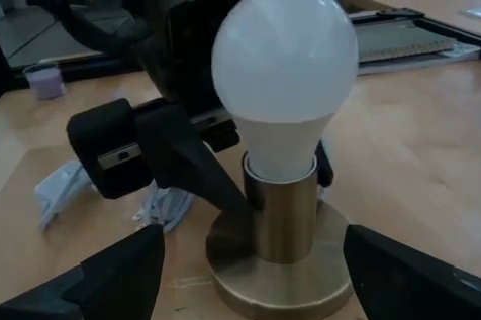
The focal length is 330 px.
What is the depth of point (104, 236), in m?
0.248
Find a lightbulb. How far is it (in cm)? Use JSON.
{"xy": [285, 50], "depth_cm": 11.0}
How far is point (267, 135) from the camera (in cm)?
12.9
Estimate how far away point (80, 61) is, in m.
0.559
